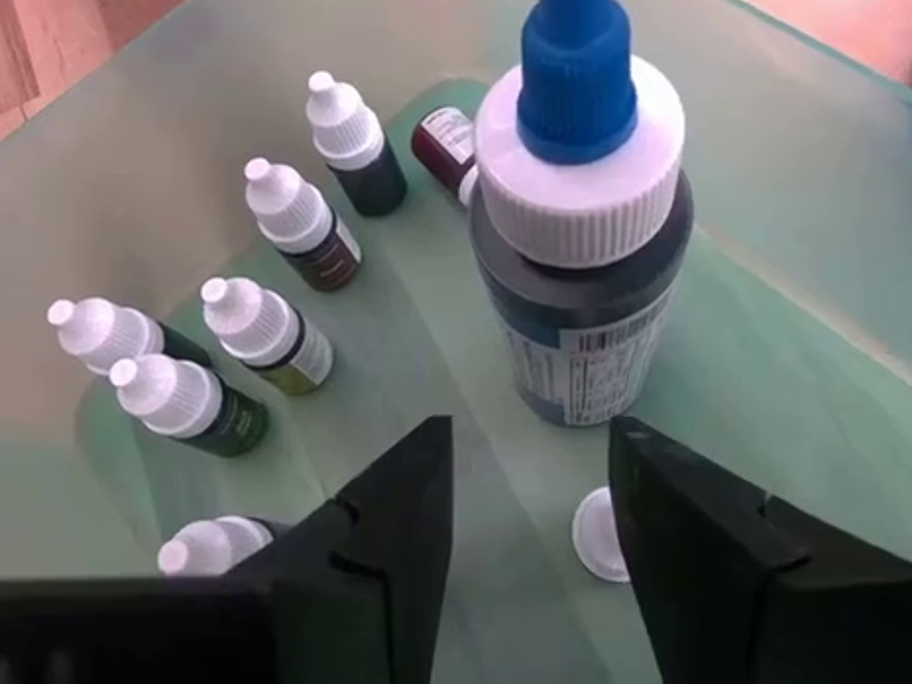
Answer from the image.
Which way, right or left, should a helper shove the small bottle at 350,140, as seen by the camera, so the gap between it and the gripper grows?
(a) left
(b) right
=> (a) left
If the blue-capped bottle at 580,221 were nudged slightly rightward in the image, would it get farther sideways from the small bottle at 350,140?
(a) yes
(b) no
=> (a) yes
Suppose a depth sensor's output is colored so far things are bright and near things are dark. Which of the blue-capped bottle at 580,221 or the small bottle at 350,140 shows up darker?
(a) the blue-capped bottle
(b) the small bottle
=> (a) the blue-capped bottle
